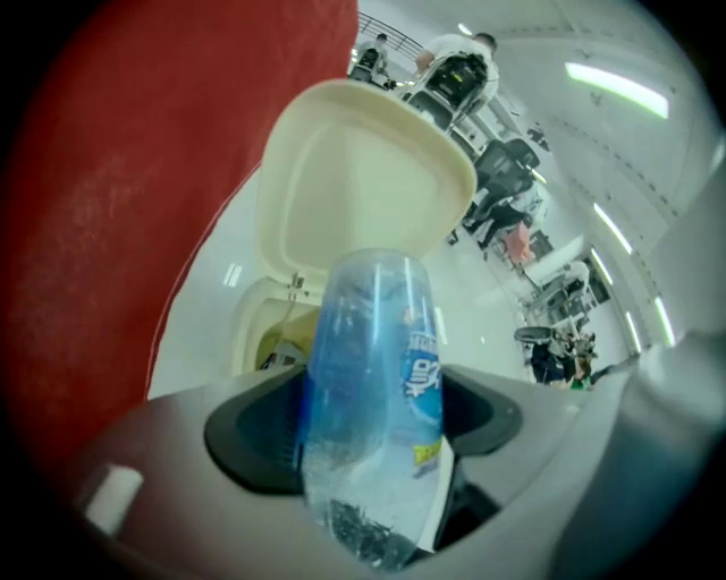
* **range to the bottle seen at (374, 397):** 7 cm
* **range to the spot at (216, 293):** 48 cm
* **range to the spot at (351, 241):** 19 cm
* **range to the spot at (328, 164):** 12 cm
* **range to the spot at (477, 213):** 138 cm
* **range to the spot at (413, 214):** 16 cm
